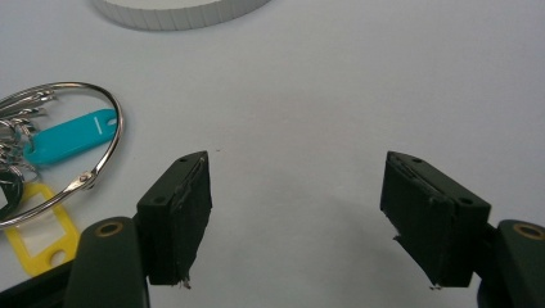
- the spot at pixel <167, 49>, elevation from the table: 0.0 cm
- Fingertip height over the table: 2.0 cm
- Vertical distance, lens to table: 12.0 cm
